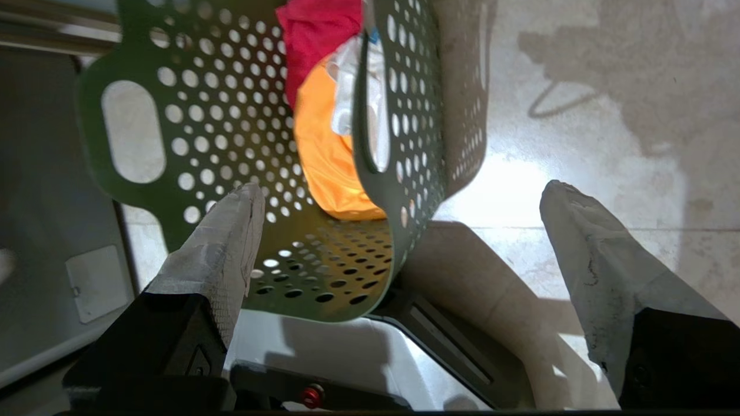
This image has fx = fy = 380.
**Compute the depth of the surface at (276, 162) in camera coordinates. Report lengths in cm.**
56.6 cm

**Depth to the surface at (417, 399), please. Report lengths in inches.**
16.0 in

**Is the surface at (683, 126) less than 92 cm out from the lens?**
yes

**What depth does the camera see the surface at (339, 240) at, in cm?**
54.9 cm

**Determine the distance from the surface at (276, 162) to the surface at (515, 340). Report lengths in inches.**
18.5 in

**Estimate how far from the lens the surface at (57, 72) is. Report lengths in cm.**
84.1 cm

